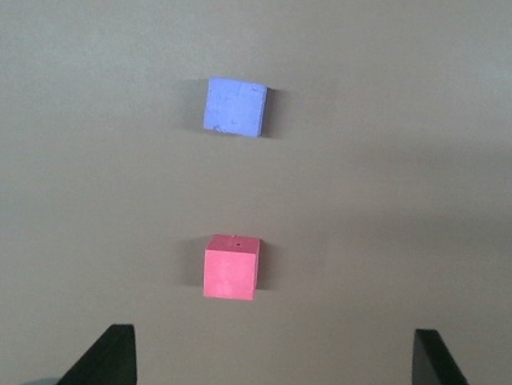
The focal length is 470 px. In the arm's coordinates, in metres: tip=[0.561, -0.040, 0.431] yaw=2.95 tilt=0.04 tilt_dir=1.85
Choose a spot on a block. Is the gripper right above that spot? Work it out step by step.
Block: at (234, 108)
Going straight down, the gripper lands at: (290, 183)
Offset right in the image ~ -0.058 m
Offset up in the image ~ 0.095 m
Image right, in the arm's axes = (cos(yaw), sin(yaw)) = (cos(2.95), sin(2.95)) = (-0.982, 0.190)
Image up, in the arm's axes = (-sin(yaw), cos(yaw)) = (-0.190, -0.982)
Move = offset right * image right + offset up * image up = -0.058 * (-0.982, 0.190) + 0.095 * (-0.190, -0.982) = (0.039, -0.104) m
New position = tip + move = (0.561, -0.040) + (0.039, -0.104) = (0.600, -0.144) m
Distance to move = sqrt(0.039**2 + (-0.104)**2) = 0.111 m
Lined up (within 0.02 m)? 0.111 >= 0.02, so no
